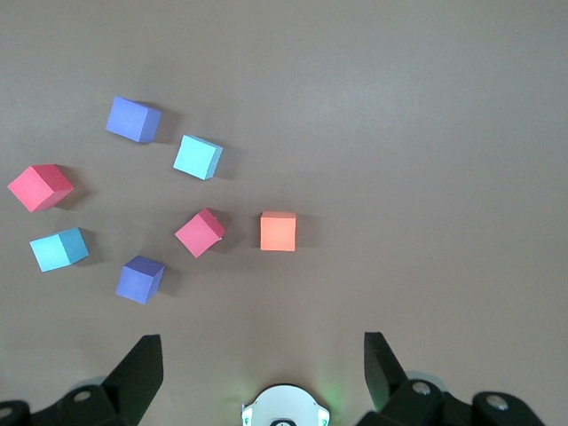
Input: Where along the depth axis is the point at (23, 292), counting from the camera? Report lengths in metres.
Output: approx. 0.712 m
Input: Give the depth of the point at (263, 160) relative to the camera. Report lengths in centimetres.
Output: approx. 64.2 cm
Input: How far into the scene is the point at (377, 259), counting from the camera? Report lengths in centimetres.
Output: approx. 67.4 cm
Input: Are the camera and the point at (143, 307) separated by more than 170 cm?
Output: no
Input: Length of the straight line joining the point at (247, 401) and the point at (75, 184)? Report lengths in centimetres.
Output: approx. 57.7 cm
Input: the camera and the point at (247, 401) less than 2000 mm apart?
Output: yes
